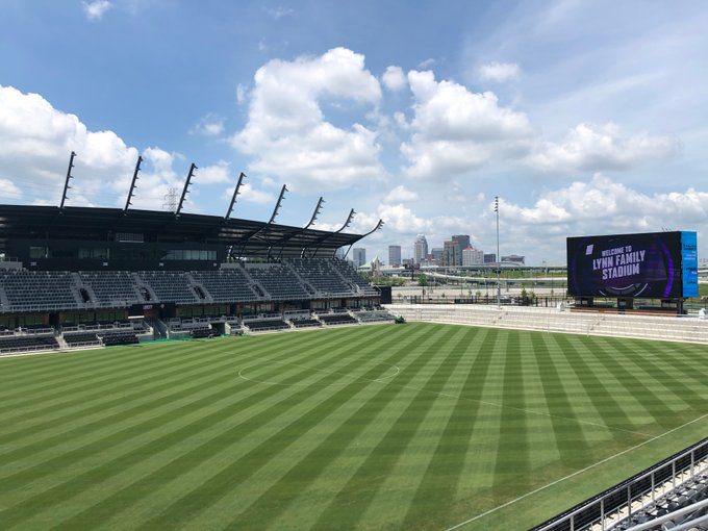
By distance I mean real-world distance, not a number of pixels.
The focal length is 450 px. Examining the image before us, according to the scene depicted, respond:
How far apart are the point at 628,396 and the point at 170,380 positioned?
99.1 feet

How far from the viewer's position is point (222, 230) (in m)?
71.5

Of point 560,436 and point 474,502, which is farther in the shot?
point 560,436

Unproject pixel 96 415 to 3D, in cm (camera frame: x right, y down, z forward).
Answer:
(-1393, 813, 2414)

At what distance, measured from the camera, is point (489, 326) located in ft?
206

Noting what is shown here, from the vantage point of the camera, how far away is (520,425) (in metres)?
21.8

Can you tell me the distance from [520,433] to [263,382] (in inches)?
694

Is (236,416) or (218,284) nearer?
(236,416)

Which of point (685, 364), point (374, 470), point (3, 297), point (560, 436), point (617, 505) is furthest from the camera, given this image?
point (3, 297)

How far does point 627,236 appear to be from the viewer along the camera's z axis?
5569 centimetres

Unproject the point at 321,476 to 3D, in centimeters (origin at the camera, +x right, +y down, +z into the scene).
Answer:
(-123, 789, 1670)

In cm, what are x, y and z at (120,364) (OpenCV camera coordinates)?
(-2040, 868, 3897)

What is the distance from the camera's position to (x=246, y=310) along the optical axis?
69.9 metres

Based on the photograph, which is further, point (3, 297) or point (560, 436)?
point (3, 297)

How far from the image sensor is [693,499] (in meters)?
12.2

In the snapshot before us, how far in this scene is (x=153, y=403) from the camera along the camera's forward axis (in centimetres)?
2638

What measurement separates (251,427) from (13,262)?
55482 millimetres

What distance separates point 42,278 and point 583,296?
71.9m

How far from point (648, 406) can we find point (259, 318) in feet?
176

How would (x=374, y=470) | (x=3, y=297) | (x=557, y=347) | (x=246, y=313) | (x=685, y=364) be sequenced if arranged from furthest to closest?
(x=246, y=313)
(x=3, y=297)
(x=557, y=347)
(x=685, y=364)
(x=374, y=470)

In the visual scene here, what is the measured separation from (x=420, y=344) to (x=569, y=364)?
1611cm

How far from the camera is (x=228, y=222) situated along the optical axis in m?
67.6

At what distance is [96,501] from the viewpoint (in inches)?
595
